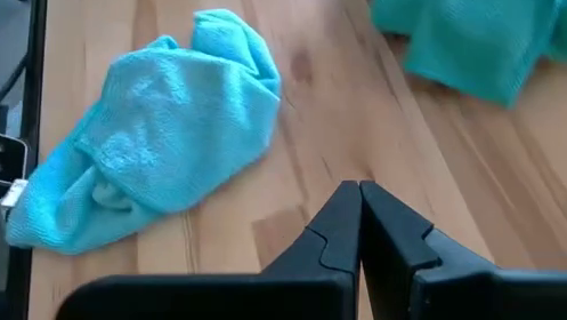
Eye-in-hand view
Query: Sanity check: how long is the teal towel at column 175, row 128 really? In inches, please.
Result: 8.9in
